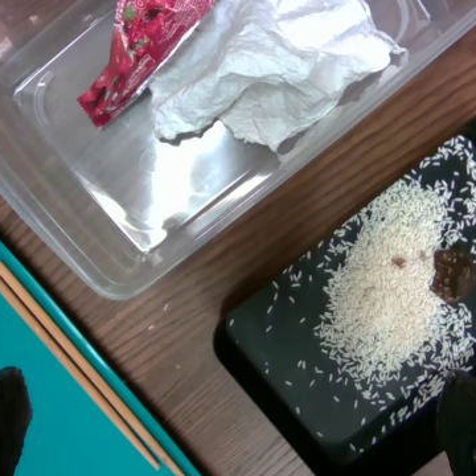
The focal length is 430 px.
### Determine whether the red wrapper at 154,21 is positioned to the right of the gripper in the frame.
no

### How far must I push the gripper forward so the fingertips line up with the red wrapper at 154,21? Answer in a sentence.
The approach-axis offset between the TCP and the red wrapper at 154,21 is 0.246 m.

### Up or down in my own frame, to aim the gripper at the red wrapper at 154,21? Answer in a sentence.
In the gripper frame, the vertical direction toward the red wrapper at 154,21 is up.

